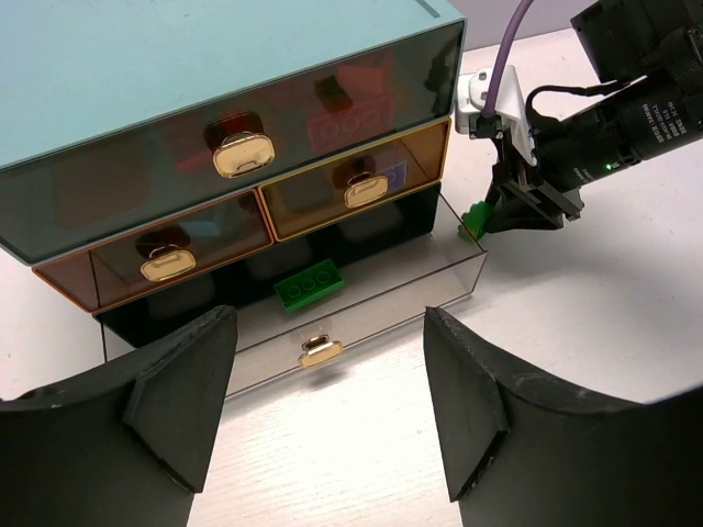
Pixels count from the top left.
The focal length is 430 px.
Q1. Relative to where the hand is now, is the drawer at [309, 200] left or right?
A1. Left

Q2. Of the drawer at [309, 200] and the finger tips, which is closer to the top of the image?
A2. The drawer at [309, 200]

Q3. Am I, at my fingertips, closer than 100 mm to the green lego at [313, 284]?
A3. No

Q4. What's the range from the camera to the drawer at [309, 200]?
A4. 355 mm

